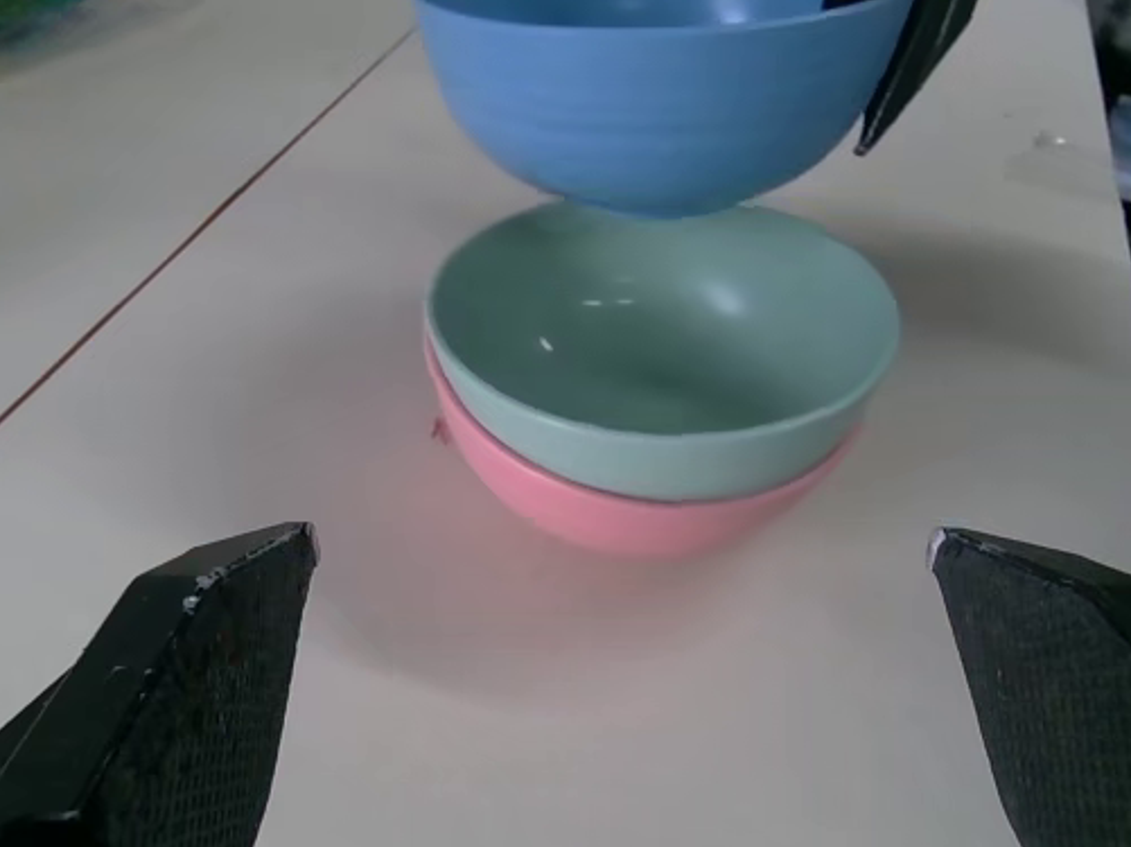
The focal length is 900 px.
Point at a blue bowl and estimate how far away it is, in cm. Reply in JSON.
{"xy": [664, 80], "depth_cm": 19.2}
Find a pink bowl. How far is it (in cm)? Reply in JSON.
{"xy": [599, 520], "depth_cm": 21.5}
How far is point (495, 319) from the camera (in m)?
0.27
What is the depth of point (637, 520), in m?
0.21
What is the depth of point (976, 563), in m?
0.09
